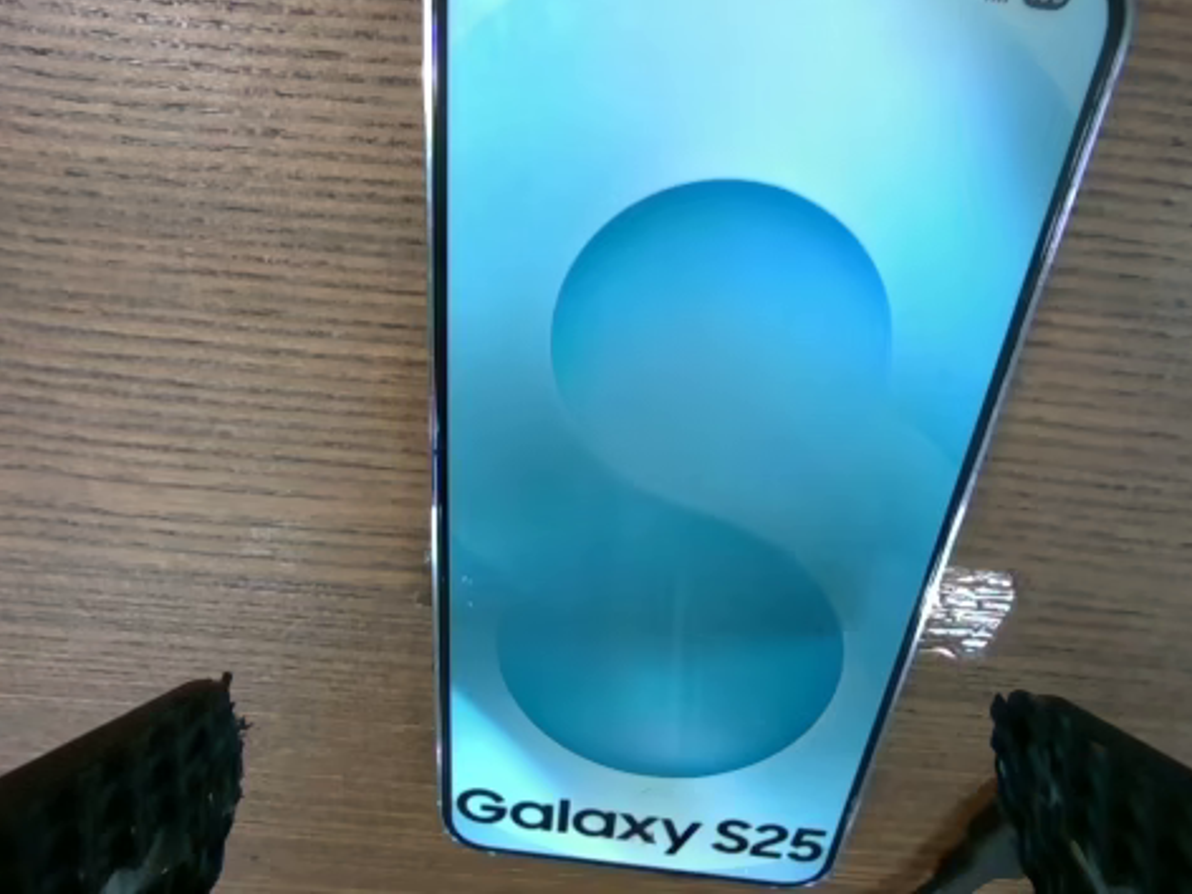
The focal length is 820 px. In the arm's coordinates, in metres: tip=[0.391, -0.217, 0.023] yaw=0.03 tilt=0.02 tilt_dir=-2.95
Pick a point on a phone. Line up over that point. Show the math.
Phone: pixel (761, 165)
Going straight down, the gripper lands at: (632, 613)
Error right in the image ≈ 0.013 m
Error up in the image ≈ 0.061 m
Image right, in the arm's axes = (cos(yaw), sin(yaw)) = (cos(0.03), sin(0.03)) = (1.000, 0.030)
Image up, in the arm's axes = (-sin(yaw), cos(yaw)) = (-0.030, 1.000)
Move = error right * image right + error up * image up = 0.013 * (1.000, 0.030) + 0.061 * (-0.030, 1.000) = (0.011, 0.061) m
Target = tip + move = (0.391, -0.217) + (0.011, 0.061) = (0.402, -0.156) m
Length of the move = sqrt(0.011^2 + 0.061^2) = 0.062 m
Lined up before moving (within 0.02 m)? 0.062 >= 0.02, so no
